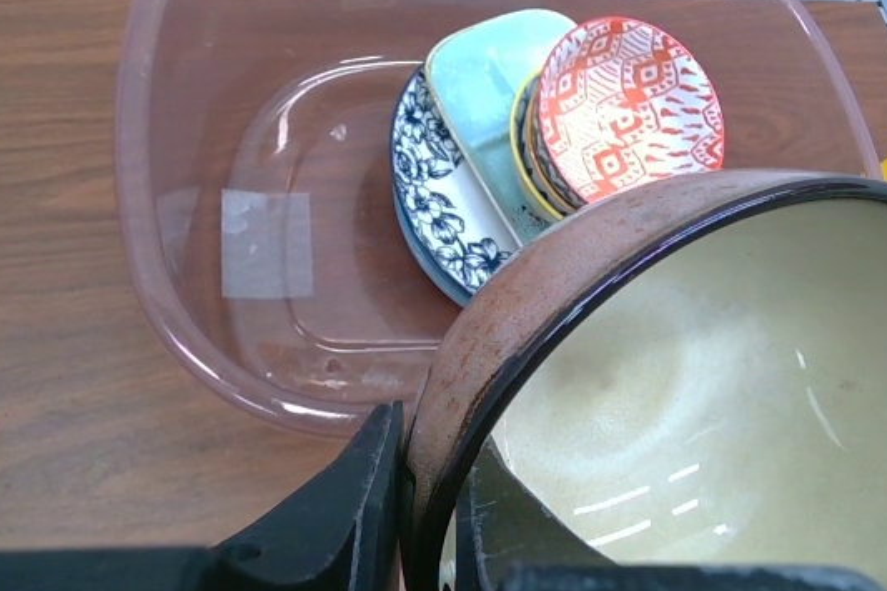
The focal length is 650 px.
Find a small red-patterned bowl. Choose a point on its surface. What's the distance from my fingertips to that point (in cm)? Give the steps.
Where the fingertips would meet: at (432, 425), depth ≈ 14.8 cm
Small red-patterned bowl: at (633, 104), depth ≈ 39.7 cm
Forward = object depth − fingertip depth = 39.7 − 14.8 = 24.9 cm
Right of the fingertips ≈ 10.9 cm
Down from the fingertips ≈ -15.6 cm
Straight-line distance = √(forward² + right² + down²) = √(24.9² + 10.9² + (-15.6)²) = 31.3 cm
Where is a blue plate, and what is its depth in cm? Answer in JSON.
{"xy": [426, 182], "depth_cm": 41.5}
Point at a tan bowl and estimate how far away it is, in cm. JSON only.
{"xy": [724, 397], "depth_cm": 17.1}
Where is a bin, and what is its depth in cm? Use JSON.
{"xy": [210, 132], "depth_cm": 42.9}
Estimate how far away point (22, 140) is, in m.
0.391
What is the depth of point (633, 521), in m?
0.172
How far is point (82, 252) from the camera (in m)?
0.385
